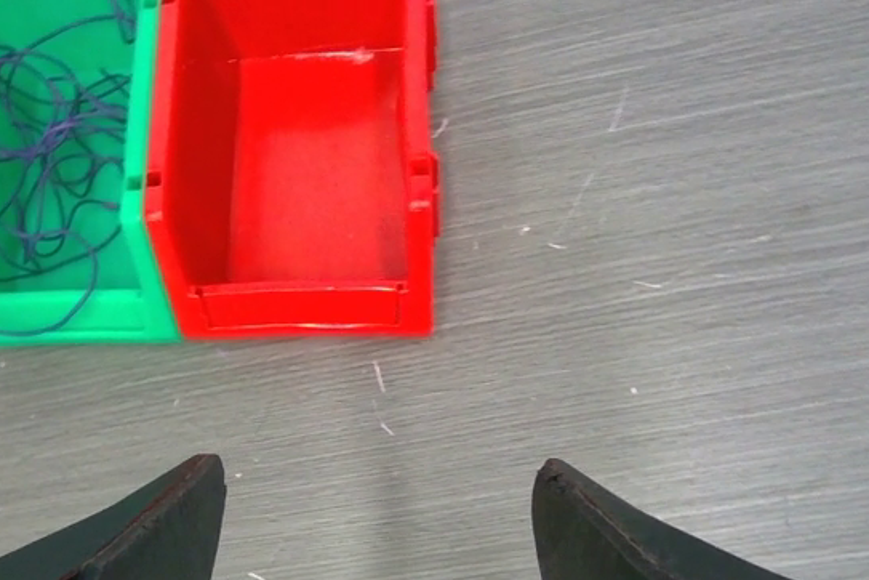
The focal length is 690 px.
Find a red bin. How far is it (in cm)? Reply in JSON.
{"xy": [288, 161], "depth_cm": 37.3}
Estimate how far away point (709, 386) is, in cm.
32.7
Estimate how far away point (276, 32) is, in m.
0.363
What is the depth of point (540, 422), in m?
0.334
